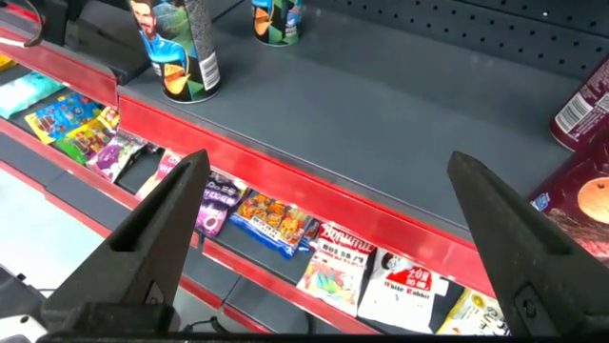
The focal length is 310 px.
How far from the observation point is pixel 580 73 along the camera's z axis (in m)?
0.391

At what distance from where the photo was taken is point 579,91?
294 millimetres

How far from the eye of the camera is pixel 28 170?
4.017 ft

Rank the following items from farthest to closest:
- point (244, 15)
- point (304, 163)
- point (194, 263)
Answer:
point (194, 263) > point (244, 15) > point (304, 163)

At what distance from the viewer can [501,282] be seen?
0.297 ft

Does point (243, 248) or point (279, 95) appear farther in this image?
point (243, 248)

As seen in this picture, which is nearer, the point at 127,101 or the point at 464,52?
the point at 127,101

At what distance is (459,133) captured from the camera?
12.52 inches

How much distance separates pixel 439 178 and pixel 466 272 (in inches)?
3.17

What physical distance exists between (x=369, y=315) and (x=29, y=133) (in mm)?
980

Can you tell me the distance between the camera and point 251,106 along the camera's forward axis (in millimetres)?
328

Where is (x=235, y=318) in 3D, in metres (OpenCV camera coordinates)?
(-0.206, 0.451, 0.960)

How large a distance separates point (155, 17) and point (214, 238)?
510mm

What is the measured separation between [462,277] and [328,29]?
357 mm

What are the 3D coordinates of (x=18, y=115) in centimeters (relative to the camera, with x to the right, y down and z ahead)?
(-80.0, -16.0, 87.8)

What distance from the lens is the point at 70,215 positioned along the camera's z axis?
1151 mm

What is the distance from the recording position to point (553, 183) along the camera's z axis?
20.9 cm

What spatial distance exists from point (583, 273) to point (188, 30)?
11.46 inches

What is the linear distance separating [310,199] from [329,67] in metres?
0.183

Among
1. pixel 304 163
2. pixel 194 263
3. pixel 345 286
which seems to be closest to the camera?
pixel 304 163

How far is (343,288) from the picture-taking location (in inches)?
23.97

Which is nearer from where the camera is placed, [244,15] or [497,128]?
[497,128]

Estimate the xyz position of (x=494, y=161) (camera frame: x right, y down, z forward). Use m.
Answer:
(0.183, -0.010, 0.295)
